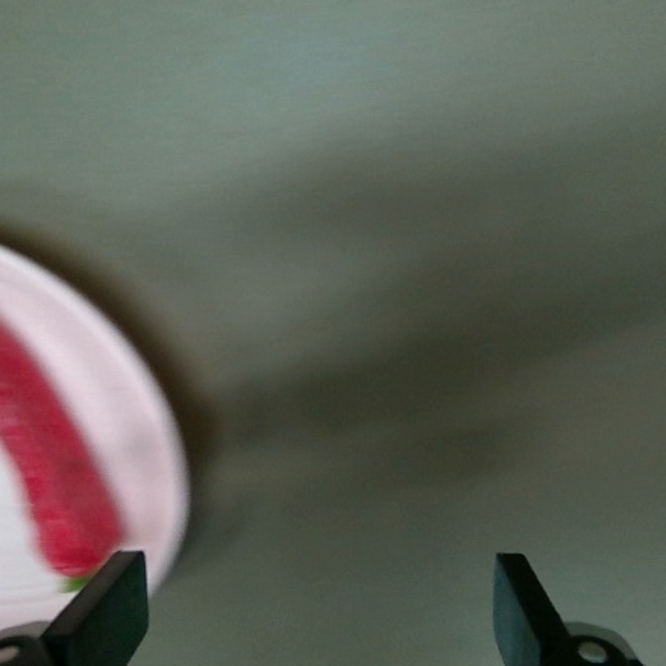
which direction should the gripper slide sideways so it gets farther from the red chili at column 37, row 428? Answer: right
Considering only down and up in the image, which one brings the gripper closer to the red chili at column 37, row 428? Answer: up
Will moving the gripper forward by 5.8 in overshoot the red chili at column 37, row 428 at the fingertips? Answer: yes
